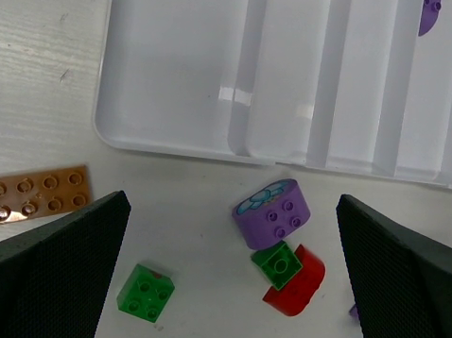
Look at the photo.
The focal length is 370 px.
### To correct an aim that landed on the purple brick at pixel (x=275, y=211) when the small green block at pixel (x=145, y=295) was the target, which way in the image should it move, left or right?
Left.

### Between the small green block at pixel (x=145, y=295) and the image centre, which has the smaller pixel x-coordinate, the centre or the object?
The object.

